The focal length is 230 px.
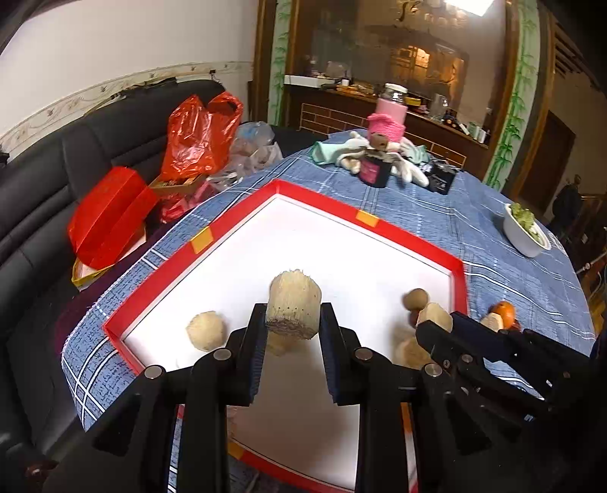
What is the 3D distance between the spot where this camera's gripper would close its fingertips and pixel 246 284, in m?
0.085

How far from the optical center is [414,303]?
191mm

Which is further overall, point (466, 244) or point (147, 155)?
point (147, 155)

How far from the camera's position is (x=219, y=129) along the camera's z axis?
67.7 centimetres

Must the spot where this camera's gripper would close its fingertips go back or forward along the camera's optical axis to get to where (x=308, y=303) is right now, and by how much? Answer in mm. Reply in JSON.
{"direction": "back", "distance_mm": 20}

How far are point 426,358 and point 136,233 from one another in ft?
2.552

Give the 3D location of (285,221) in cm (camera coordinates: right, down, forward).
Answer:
(-0.8, -3.2, 27.5)

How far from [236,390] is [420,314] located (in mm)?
132

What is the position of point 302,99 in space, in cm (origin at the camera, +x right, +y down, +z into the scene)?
(6.3, -87.8, 117.7)

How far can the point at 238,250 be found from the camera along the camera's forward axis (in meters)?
0.233

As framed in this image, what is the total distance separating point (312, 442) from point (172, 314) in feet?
0.486

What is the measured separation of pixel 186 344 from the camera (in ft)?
0.518

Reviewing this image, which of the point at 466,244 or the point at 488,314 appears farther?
the point at 466,244

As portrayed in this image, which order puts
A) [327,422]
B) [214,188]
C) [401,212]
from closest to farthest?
[327,422]
[401,212]
[214,188]

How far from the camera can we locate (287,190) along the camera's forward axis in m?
0.299

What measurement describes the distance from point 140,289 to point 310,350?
0.468 feet

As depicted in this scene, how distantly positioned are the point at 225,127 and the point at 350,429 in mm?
801

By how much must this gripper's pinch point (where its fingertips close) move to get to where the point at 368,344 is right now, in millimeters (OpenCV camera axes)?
(62, 43, 43)

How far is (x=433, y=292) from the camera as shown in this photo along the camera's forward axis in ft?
0.724

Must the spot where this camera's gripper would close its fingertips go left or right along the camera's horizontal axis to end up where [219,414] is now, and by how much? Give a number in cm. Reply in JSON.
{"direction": "left", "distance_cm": 2.0}

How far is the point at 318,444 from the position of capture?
115mm

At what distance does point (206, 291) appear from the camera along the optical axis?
19.5 centimetres

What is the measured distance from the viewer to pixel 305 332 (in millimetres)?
110

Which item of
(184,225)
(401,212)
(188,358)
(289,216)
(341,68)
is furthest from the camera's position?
(341,68)

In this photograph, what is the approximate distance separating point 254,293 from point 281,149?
3.089 ft

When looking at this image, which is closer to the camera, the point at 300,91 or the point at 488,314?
the point at 488,314

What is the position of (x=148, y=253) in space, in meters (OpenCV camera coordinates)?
(-0.151, 0.005, 0.214)
